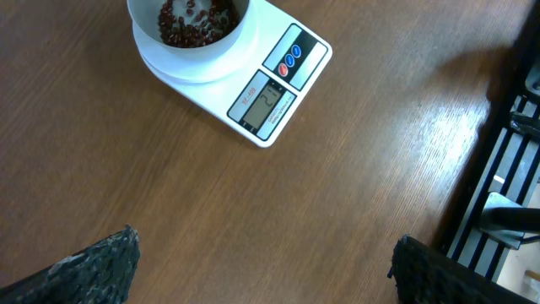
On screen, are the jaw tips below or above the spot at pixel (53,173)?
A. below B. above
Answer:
A
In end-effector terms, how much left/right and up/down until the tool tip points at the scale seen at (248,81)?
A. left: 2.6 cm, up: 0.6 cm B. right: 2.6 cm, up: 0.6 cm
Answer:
A
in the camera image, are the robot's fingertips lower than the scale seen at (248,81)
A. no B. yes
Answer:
B
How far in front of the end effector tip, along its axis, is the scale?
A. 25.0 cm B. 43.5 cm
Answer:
A
